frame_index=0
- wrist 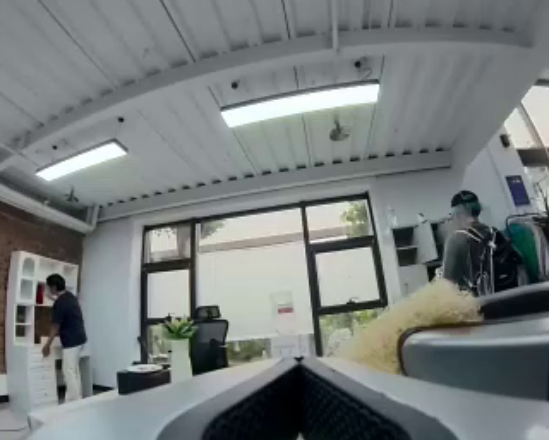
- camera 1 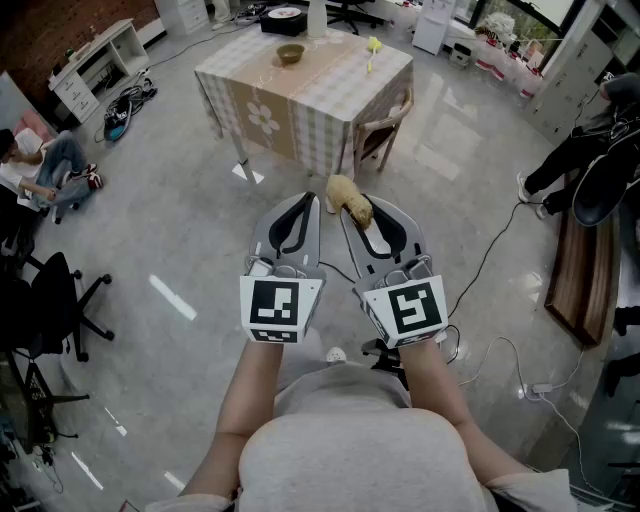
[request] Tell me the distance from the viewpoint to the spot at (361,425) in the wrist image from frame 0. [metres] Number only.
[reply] 0.07
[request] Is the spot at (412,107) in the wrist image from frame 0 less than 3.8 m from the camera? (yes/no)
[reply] Yes
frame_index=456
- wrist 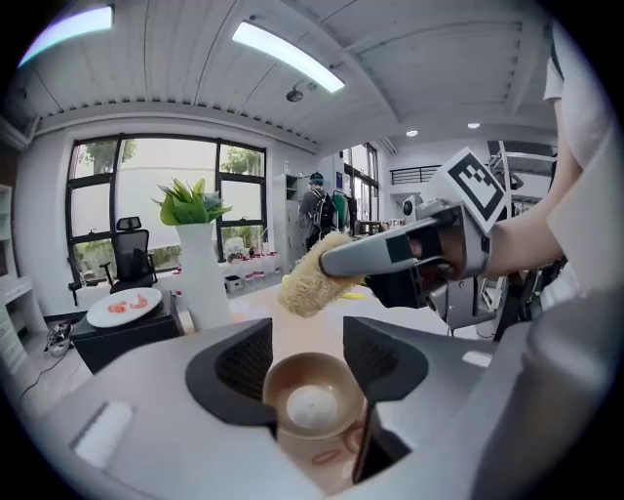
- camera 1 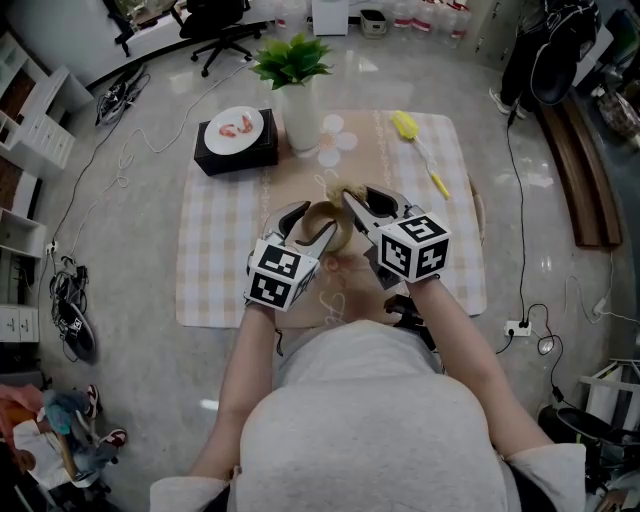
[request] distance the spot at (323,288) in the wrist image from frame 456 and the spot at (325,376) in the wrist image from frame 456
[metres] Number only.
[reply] 0.15
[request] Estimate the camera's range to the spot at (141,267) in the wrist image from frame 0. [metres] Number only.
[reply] 3.86
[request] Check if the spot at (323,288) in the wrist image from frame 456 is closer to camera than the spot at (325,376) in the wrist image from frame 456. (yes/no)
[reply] Yes
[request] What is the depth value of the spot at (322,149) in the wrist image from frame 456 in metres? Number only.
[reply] 3.17
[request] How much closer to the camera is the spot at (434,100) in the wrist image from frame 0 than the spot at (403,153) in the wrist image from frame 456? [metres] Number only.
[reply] 3.54
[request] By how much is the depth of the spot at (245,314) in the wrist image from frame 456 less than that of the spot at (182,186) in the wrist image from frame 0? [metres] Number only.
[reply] 3.33
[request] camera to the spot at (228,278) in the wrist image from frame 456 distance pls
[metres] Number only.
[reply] 2.07
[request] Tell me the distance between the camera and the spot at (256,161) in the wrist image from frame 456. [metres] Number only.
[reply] 2.63
